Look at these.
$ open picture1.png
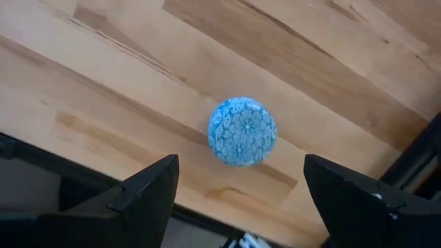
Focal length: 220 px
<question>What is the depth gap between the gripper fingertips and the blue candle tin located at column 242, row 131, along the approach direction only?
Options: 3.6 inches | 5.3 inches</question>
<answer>3.6 inches</answer>
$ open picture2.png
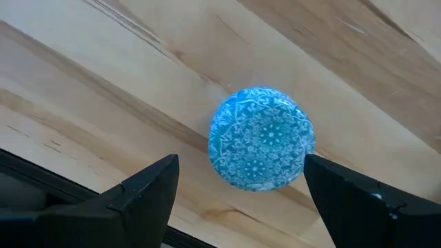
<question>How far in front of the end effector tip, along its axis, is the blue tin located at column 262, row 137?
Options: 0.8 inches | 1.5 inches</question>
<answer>0.8 inches</answer>
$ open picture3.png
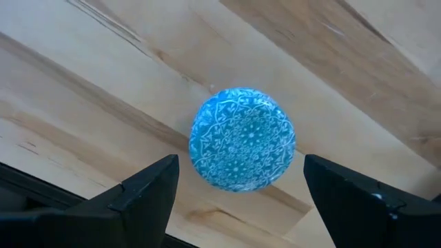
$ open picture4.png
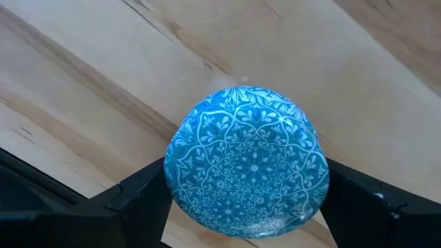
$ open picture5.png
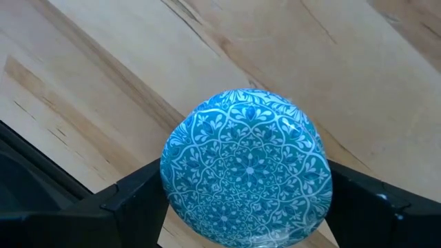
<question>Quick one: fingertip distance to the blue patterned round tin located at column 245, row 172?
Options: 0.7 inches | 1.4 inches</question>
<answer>1.4 inches</answer>
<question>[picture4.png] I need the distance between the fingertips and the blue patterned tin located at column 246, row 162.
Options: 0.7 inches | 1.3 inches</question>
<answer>1.3 inches</answer>
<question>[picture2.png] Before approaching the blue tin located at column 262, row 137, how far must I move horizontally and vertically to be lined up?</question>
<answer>Right: 0.4 inches and up: 0.1 inches</answer>
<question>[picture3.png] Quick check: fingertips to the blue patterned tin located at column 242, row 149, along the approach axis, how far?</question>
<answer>0.7 inches</answer>
